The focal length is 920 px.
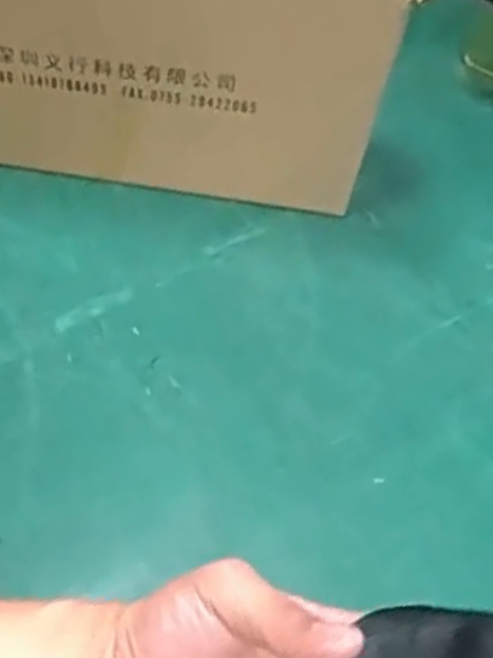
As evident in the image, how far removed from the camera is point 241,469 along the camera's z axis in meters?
1.131

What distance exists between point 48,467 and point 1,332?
0.774 feet

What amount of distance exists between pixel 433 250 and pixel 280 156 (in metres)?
0.282

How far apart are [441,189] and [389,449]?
55.0cm

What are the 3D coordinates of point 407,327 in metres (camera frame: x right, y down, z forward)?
(0.229, -0.004, 1.345)

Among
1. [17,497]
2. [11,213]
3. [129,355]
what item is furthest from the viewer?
[11,213]

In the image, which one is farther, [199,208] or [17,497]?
[199,208]

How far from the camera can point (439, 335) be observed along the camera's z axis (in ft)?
4.427

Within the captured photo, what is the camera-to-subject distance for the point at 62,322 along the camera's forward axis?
4.109ft

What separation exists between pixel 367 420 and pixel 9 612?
87.4cm

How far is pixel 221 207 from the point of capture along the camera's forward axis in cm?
144.7

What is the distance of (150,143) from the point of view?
138.4cm

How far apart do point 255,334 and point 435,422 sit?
0.263m

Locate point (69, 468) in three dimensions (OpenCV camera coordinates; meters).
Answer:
(-0.211, 0.166, 1.084)

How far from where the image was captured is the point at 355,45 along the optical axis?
1.301m

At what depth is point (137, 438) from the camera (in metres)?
1.135

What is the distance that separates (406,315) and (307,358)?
0.188 meters

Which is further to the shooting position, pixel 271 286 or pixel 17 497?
pixel 271 286

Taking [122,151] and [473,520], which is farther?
[122,151]

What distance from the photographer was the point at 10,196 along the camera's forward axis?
138.8 cm

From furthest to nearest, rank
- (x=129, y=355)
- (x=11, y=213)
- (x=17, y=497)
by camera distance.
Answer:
(x=11, y=213) > (x=129, y=355) > (x=17, y=497)

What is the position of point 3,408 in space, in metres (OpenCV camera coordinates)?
(-0.305, 0.099, 1.132)

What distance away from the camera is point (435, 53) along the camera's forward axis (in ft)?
5.934
